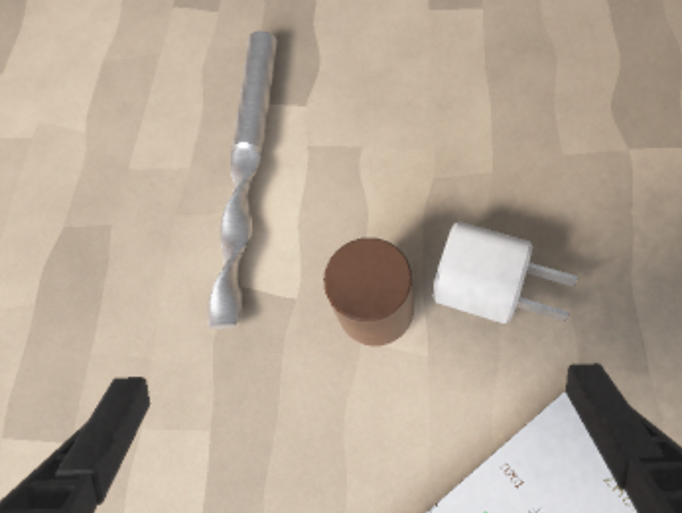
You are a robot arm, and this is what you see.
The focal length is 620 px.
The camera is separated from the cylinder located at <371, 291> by 19 cm.
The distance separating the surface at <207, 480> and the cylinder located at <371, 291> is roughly 9 cm.
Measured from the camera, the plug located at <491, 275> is 20 cm away.
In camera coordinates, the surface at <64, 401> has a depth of 23 cm.
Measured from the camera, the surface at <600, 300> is 21 cm away.
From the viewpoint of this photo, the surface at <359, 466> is 21 cm away.
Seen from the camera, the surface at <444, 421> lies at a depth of 21 cm.
